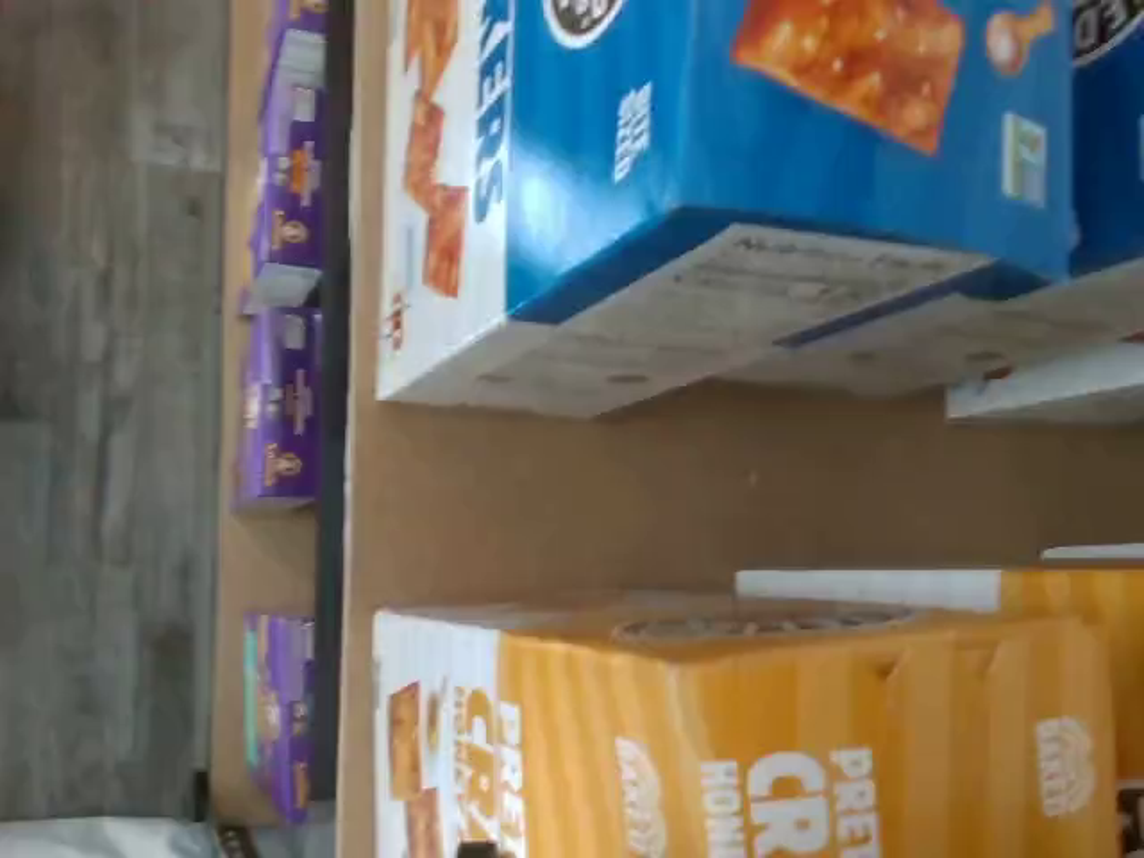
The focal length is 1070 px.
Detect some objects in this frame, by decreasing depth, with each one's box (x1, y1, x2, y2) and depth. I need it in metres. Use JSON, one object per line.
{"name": "purple box", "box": [250, 75, 325, 306], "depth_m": 0.795}
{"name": "purple box", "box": [243, 613, 315, 824], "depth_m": 0.782}
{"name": "purple box", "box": [236, 307, 322, 508], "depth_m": 0.777}
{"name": "blue cracker box", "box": [377, 0, 1072, 416], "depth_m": 0.177}
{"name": "yellow cracker box", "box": [374, 597, 1117, 858], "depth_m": 0.137}

